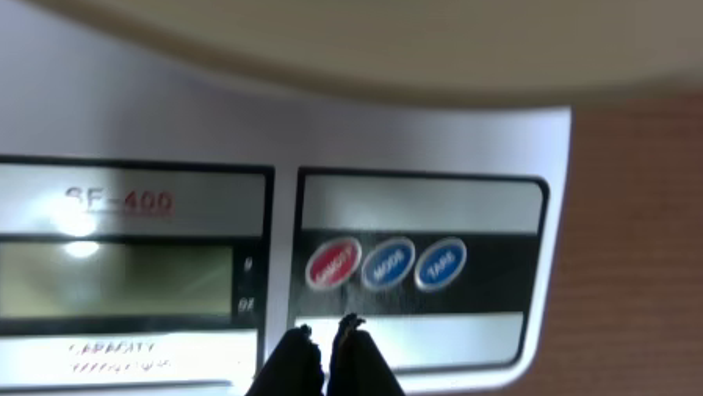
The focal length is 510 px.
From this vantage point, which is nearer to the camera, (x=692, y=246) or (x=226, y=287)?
(x=226, y=287)

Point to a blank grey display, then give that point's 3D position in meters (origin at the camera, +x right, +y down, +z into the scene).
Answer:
[115, 279], at (-0.054, 0.019, 0.114)

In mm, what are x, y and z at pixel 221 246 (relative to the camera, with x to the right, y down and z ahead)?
(-31, 11, 119)

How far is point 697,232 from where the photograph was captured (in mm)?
180

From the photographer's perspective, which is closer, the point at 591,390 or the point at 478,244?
the point at 478,244

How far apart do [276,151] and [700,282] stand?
159 millimetres

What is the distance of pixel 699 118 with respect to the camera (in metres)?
0.17

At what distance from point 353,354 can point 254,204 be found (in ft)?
0.16

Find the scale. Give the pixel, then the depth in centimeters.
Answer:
[234, 133], 11.4 centimeters

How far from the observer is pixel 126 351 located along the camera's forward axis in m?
0.12

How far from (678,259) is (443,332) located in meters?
0.10

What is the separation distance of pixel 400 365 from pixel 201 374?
0.05 metres

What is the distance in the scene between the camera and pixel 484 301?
0.14 meters

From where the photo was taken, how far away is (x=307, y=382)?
3.31 inches

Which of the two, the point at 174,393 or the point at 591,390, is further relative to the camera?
the point at 591,390

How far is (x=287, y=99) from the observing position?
0.12 m

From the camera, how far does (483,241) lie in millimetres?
136

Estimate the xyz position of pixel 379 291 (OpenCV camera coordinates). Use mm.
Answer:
(7, 24, 132)

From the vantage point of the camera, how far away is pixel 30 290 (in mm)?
110
